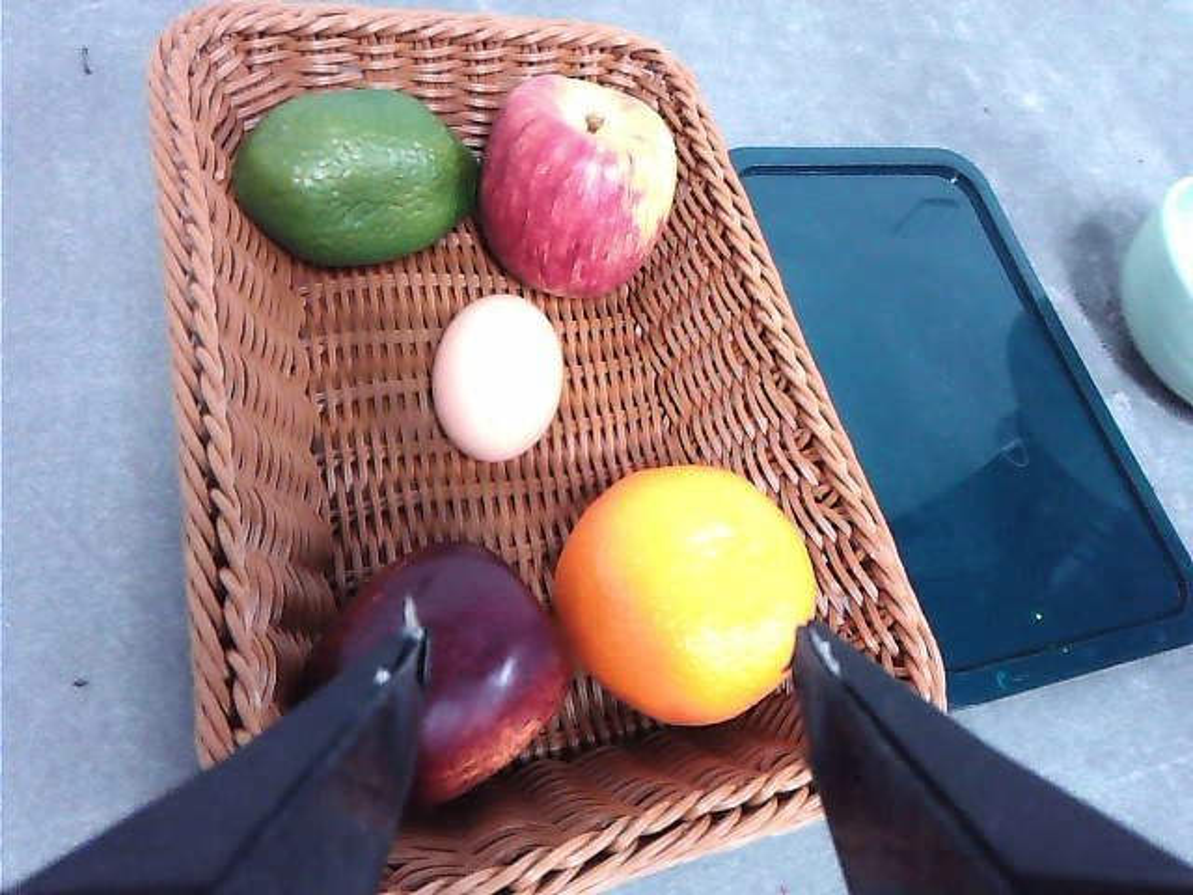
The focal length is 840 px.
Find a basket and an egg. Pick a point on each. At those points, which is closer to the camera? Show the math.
Basket: pixel (243, 467), depth ≈ 22.7 cm
Egg: pixel (498, 377), depth ≈ 27.1 cm
Compare the depths: 22.7 < 27.1
Answer: basket
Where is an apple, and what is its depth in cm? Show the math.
Position in the image: (576, 183)
Edges: (541, 290), (608, 88)
Apparent size = sqrt((608 - 541)^2 + (290 - 88)^2) = 213 px
Actual size ≈ 7.6 cm
Distance = focal length * actual size / apparent size = 840 * 7.6 / 213 = 30.0 cm
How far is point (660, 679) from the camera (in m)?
0.231
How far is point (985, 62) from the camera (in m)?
0.529
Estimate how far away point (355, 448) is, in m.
0.288
